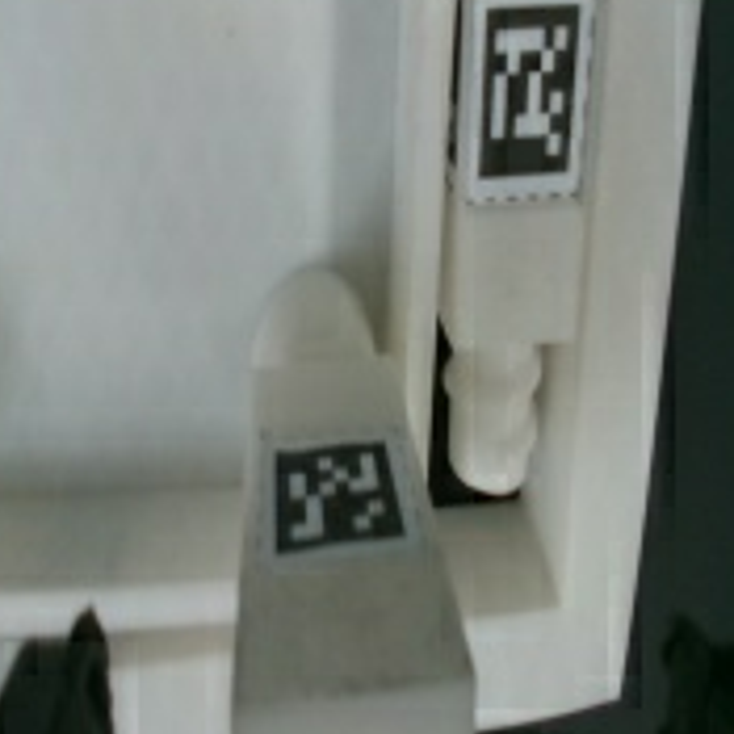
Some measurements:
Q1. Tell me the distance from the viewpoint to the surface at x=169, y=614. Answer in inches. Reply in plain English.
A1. Around 6.1 inches.

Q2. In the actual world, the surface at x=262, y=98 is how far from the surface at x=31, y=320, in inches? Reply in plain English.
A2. Straight line: 2.4 inches.

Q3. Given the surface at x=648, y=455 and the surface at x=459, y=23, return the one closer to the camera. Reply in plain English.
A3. the surface at x=459, y=23

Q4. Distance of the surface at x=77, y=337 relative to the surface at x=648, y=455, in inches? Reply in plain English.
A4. The distance is about 5.4 inches.

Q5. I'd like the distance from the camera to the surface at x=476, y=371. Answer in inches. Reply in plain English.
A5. It's roughly 6.2 inches from the lens.

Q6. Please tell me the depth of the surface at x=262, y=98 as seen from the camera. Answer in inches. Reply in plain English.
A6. I'd say 5.9 inches.

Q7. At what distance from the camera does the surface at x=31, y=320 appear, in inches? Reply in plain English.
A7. Around 6.1 inches.

